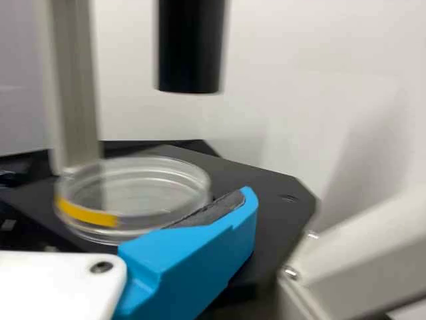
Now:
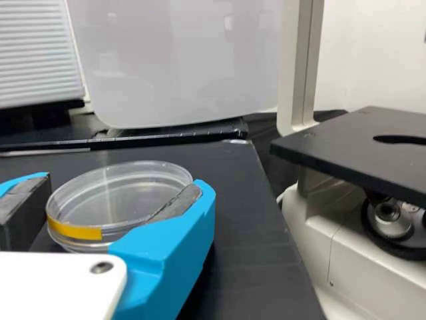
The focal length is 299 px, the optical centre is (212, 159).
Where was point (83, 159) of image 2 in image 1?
out of view
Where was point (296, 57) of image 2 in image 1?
[58, 89]
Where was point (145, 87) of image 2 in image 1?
out of view
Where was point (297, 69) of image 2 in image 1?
[63, 103]
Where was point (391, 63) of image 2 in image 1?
[229, 96]
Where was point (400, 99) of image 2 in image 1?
[236, 129]
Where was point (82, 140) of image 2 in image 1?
out of view
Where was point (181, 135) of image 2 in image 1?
out of view
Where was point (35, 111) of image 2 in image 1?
out of view
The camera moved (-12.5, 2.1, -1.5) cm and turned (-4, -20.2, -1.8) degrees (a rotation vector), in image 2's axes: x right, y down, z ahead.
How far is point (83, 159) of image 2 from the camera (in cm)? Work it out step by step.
Match in image 1: out of view, so can't triangulate
Depth ≈ 34.2 cm
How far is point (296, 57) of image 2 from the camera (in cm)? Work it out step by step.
Match in image 1: (58, 89)
Lens distortion: small
With the camera's turn undone = (58, 89) rotated by (4, 20.2, 1.8) degrees = (176, 72)
Parallax in x = 176 − 296 = -120 px
Pixels from centre = 176 − 212 = -36 px
Depth = (focal length × move right − pixels from centre × move ahead) ÷ parallax = (299 × (-12.5) − (-36) × (-1.5)) ÷ (-120) = (-3737.5 − 54) ÷ (-120) = -3791.5 ÷ (-120) = 31.6 cm
